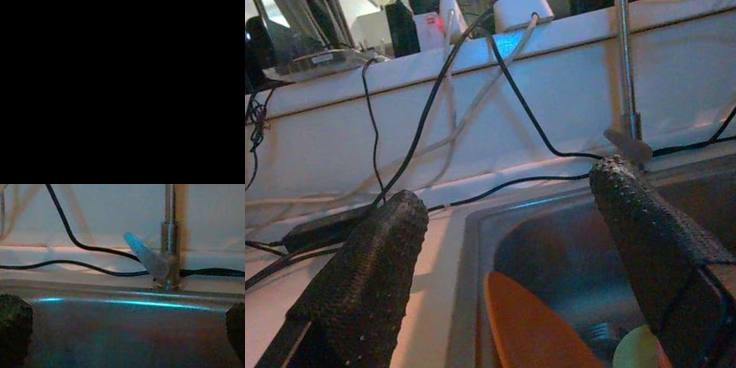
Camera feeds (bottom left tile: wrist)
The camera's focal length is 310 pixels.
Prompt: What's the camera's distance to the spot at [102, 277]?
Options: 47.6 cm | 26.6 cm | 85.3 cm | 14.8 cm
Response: 47.6 cm

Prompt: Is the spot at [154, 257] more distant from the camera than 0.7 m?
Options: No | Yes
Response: No

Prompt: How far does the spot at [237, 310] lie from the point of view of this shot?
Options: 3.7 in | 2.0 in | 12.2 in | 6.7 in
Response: 3.7 in

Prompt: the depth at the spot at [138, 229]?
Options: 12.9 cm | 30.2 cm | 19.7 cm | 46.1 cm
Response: 46.1 cm

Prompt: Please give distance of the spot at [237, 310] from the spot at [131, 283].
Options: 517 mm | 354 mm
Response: 354 mm

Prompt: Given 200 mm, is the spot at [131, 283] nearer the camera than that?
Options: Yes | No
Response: No

